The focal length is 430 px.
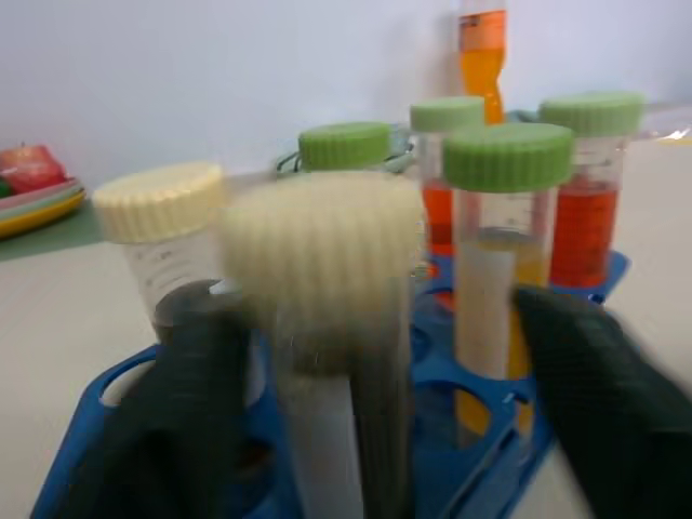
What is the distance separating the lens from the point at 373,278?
2.74 inches

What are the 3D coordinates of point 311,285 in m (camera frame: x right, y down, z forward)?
(-0.006, 0.004, 0.068)

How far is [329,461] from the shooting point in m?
0.09

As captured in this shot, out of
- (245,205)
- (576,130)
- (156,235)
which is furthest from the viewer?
(576,130)

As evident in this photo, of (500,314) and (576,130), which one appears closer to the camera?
(500,314)

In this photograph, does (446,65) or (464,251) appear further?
(446,65)

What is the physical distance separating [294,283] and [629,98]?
0.14m

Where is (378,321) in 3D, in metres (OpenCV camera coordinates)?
(0.005, 0.011, 0.073)

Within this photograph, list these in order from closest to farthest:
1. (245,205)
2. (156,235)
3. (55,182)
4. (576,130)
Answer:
(245,205), (156,235), (576,130), (55,182)

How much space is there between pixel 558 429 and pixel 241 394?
59 mm

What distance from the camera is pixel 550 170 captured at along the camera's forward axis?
0.323 feet

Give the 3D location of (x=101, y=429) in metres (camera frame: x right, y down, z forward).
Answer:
(-0.035, 0.024, 0.060)

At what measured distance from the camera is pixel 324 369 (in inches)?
3.01

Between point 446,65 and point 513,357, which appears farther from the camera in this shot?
point 446,65

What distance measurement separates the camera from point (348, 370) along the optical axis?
0.250 feet

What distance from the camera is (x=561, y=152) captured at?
9.9cm

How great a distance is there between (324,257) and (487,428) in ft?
0.24

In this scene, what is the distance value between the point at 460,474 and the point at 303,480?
3.5cm

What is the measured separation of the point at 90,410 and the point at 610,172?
205mm

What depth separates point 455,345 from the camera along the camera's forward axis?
0.425 feet

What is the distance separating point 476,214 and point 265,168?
588 millimetres

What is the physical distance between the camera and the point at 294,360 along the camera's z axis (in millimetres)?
78

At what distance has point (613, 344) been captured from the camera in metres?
0.07
